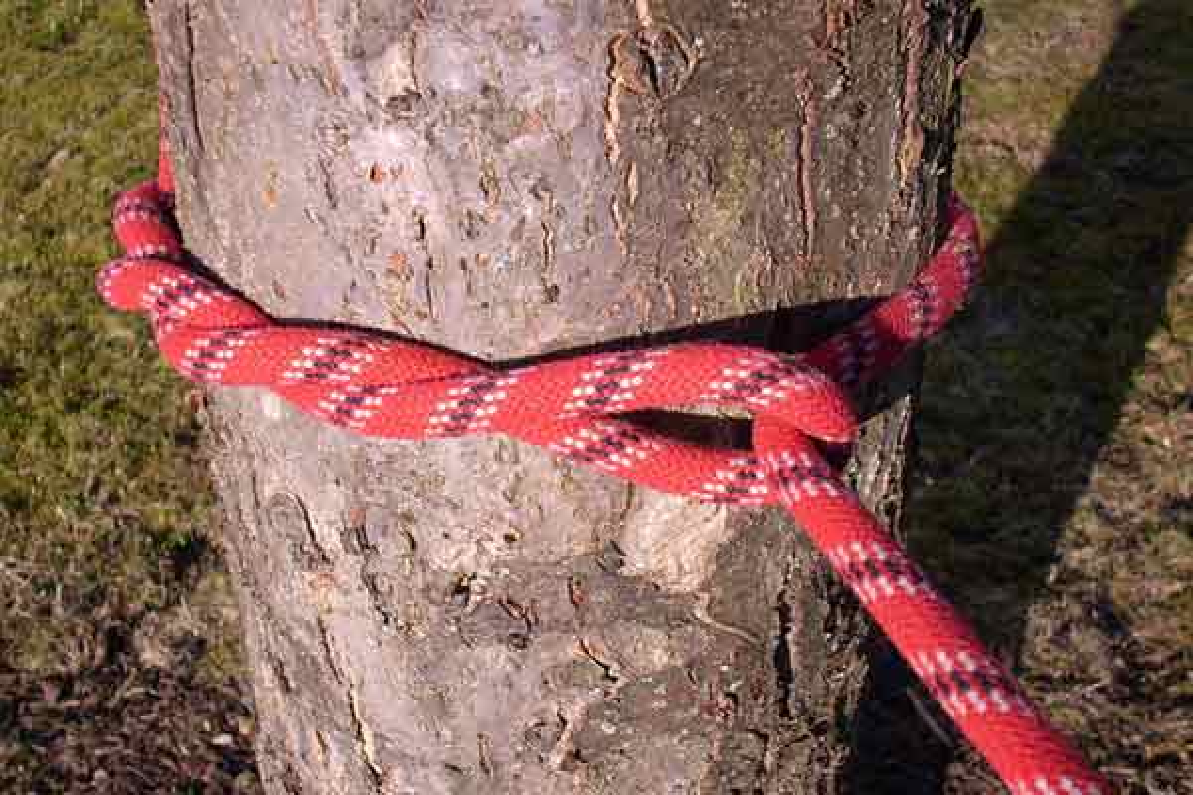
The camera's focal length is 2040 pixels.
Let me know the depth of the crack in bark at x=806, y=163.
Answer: 56.5 centimeters
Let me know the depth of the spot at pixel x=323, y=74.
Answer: 54.2 centimeters
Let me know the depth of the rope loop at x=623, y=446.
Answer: 57.0 centimeters
